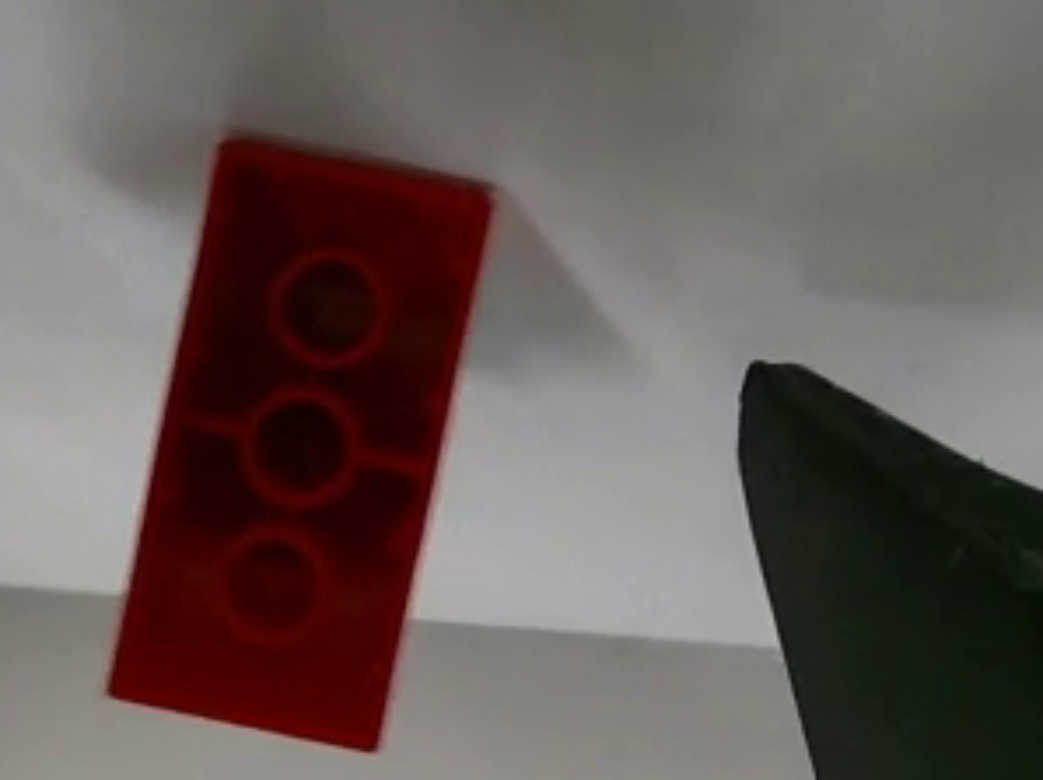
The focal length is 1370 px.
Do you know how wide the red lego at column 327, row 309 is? About 3.0 centimetres
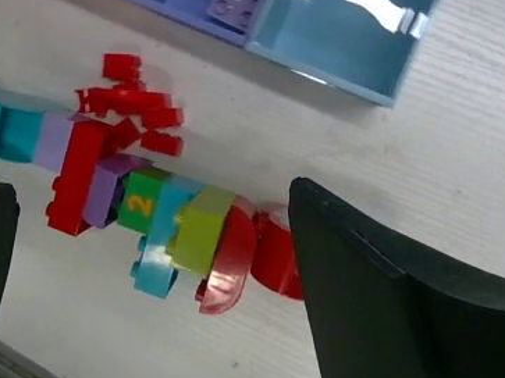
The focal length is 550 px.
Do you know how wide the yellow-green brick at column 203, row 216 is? About 2.2 centimetres
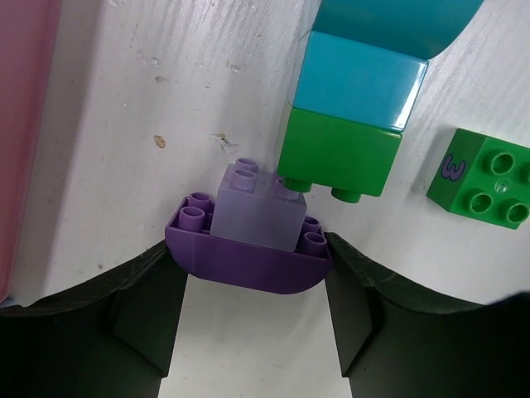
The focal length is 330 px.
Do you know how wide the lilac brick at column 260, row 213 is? About 2.9 centimetres
